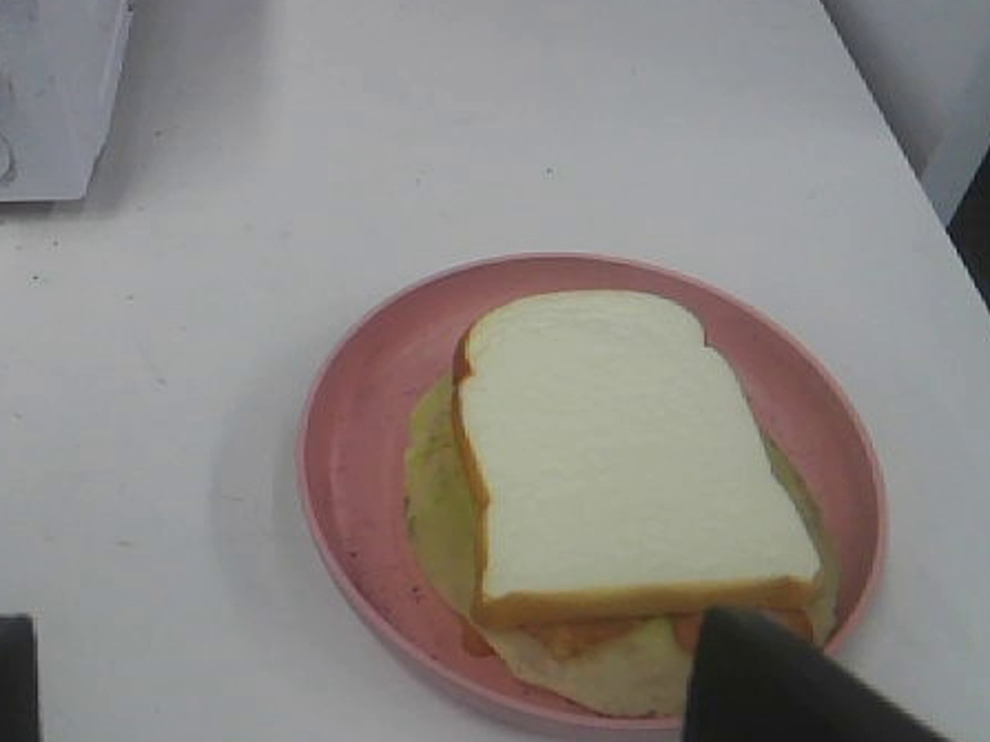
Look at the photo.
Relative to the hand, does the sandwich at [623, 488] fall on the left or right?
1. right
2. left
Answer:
1. right
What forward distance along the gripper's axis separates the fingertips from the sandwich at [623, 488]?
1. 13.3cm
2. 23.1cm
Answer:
2. 23.1cm
